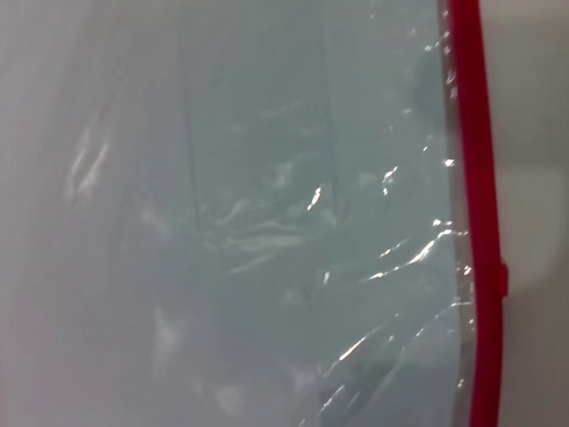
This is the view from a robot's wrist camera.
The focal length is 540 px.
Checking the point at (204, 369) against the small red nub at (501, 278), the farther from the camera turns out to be the point at (204, 369).
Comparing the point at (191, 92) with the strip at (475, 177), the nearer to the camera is the strip at (475, 177).
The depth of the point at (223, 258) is 0.22 m.
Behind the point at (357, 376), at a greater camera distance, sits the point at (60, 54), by 0.04 m.
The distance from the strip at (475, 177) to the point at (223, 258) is 0.10 m.
